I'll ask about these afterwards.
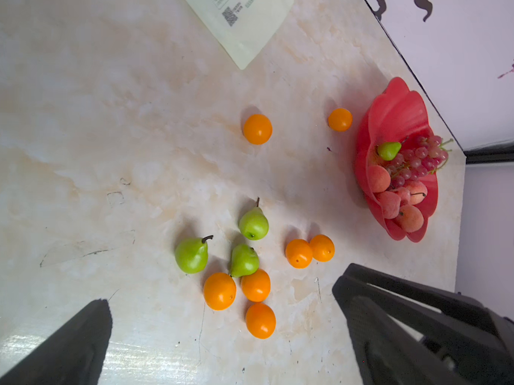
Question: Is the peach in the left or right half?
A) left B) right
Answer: B)

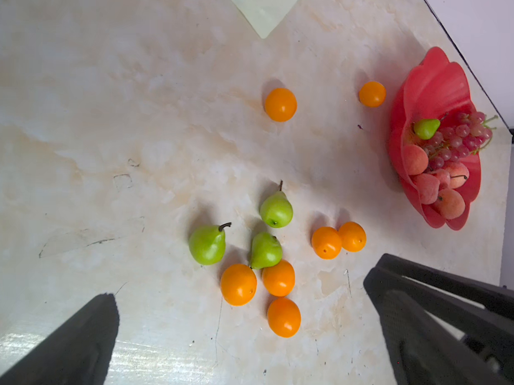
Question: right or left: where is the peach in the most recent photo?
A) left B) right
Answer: B)

